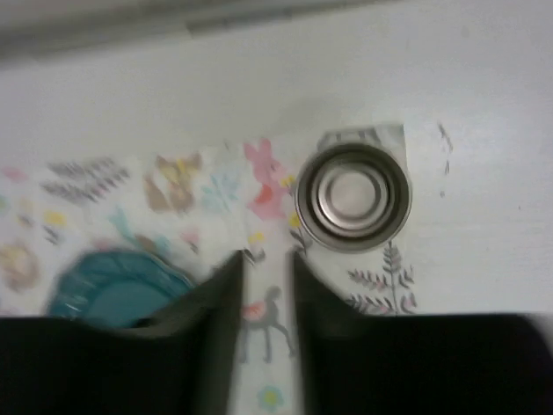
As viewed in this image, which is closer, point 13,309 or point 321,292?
point 321,292

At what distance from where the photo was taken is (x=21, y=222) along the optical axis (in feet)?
1.338

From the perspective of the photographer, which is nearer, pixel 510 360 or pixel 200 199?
pixel 510 360

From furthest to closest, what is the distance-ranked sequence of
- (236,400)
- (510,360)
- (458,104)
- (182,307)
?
(236,400)
(458,104)
(182,307)
(510,360)

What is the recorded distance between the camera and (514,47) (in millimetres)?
287

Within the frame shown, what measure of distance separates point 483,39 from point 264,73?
194 millimetres

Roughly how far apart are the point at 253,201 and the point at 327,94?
0.401 feet

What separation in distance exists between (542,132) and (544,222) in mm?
74

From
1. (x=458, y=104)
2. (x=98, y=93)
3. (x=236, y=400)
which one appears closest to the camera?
(x=458, y=104)

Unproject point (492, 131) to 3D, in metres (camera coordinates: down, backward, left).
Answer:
(-0.065, -0.291, -0.184)

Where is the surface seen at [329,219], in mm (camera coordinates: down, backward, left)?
(11, -322, -49)

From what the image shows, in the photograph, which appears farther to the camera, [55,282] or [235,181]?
[55,282]

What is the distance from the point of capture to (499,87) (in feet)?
0.950

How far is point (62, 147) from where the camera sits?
15.46 inches

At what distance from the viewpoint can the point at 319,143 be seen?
32.4 centimetres

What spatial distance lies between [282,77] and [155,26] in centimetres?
15.2

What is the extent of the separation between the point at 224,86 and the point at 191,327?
31.4 cm

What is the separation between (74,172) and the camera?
38.9 centimetres

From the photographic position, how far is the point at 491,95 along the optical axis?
29.1 cm

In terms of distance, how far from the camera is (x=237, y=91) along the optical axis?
34.3cm

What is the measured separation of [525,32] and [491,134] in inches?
3.42

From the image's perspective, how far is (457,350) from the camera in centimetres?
3.1

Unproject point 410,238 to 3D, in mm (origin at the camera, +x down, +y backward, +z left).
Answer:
(28, -307, -119)
